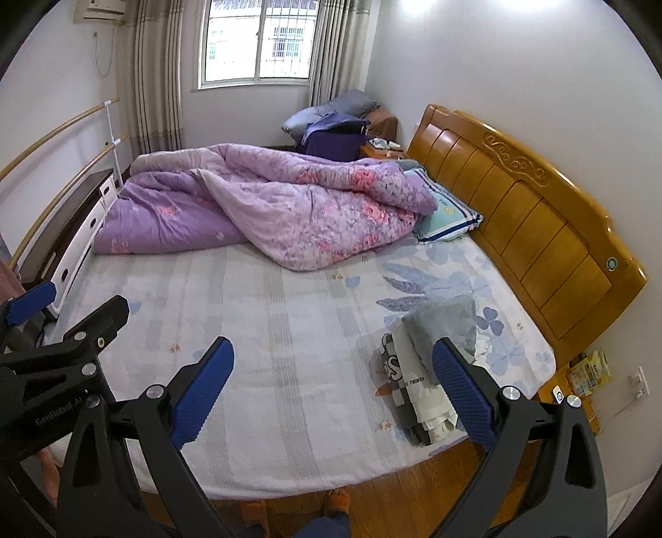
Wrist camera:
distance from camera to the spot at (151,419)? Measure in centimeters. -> approx. 5.9 cm
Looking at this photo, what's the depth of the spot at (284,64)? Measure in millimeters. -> approx. 2345 mm
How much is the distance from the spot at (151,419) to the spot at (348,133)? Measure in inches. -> approx. 94.8 in
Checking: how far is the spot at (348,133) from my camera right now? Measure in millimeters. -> approx. 2081 mm
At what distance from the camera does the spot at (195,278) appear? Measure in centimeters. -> approx. 84.4 cm
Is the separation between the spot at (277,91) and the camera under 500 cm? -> yep
